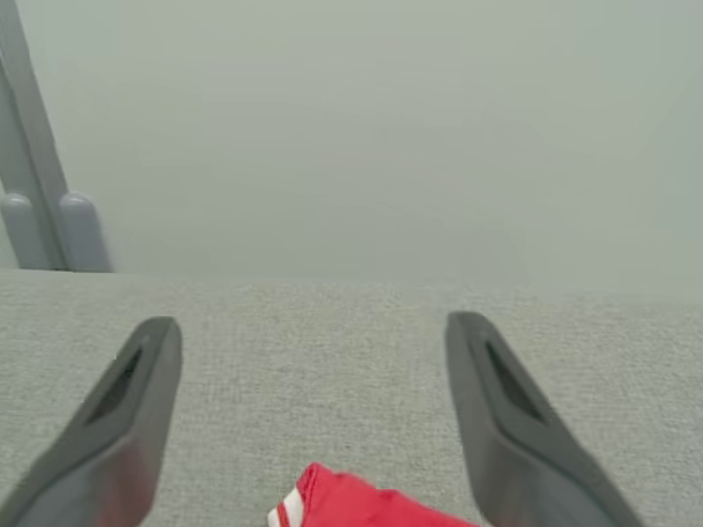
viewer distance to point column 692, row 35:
0.62 meters
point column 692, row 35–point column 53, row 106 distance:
0.61 meters
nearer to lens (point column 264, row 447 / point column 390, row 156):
Point column 264, row 447
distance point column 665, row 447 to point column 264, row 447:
0.19 meters
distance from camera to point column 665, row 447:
0.32 meters
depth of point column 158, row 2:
0.60 meters
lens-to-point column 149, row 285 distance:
0.41 meters
